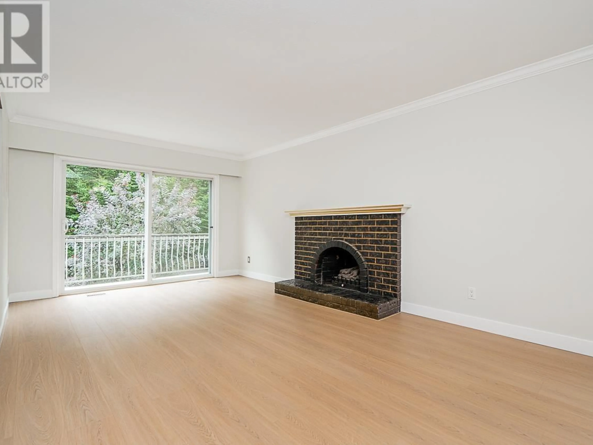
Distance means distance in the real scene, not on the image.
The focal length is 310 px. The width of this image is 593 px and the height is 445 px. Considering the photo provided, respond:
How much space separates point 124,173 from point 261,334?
152 inches

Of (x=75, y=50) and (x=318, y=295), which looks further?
(x=318, y=295)

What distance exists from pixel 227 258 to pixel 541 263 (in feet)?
16.7

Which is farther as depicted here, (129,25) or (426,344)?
(426,344)

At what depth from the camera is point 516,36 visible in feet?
7.50

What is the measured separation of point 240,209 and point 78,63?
394cm

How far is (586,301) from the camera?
2.46 meters

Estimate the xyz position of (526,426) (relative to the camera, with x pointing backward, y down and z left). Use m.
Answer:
(-1.59, 1.07, -1.21)

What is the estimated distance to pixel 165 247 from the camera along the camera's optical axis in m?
5.72

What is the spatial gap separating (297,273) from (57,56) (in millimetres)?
3777

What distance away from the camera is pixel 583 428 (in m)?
1.57

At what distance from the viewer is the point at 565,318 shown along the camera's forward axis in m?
2.55

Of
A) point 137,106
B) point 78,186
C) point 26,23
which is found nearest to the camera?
point 26,23

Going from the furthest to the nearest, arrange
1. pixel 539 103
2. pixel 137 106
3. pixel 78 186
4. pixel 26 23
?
pixel 78 186 → pixel 137 106 → pixel 539 103 → pixel 26 23

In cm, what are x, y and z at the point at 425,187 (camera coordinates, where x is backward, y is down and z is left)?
(-351, -40, -148)

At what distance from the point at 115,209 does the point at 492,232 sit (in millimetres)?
5373

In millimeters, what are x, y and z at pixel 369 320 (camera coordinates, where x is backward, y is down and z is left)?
(-3342, 1066, -797)

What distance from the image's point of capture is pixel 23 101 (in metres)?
3.63

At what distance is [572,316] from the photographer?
8.27 ft

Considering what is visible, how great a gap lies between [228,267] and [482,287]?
462 cm

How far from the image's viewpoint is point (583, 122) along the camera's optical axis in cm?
249

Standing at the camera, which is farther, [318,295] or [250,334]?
[318,295]

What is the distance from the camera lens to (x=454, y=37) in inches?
91.3
